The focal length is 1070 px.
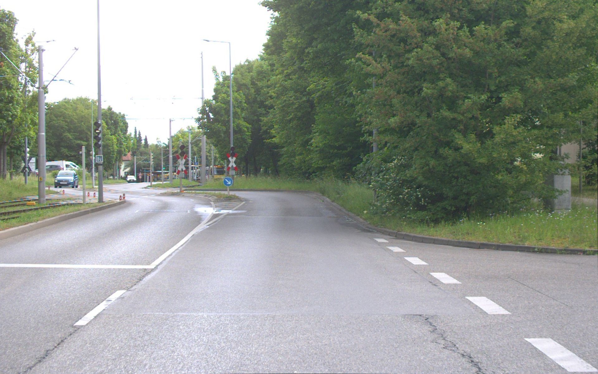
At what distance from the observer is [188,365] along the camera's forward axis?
8305 mm

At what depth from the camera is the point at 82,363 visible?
8414mm

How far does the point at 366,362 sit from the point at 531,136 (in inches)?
632

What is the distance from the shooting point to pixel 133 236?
927 inches

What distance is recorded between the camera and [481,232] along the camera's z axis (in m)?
23.3

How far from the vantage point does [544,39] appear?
2496 centimetres

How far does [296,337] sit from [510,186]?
620 inches

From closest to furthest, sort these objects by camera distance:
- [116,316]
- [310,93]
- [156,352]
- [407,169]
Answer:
[156,352] → [116,316] → [407,169] → [310,93]

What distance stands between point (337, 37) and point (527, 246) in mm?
12166

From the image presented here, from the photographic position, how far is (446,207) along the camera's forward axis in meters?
26.2

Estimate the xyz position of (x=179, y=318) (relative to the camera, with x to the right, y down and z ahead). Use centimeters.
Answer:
(-119, 136, 1084)

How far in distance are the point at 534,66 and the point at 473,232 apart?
7.08 meters

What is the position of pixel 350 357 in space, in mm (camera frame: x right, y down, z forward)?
(438, 1412, 8719)

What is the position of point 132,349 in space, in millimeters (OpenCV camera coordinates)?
(-1389, 1391, 9001)

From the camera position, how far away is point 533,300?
1239cm

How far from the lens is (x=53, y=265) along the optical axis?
1679cm

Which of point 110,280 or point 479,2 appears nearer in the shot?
point 110,280

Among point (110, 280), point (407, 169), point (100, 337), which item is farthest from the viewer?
point (407, 169)

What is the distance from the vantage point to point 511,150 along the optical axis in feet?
79.0

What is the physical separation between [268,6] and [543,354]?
78.4ft

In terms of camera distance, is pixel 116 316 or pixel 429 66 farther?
pixel 429 66

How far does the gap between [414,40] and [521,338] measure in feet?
72.7
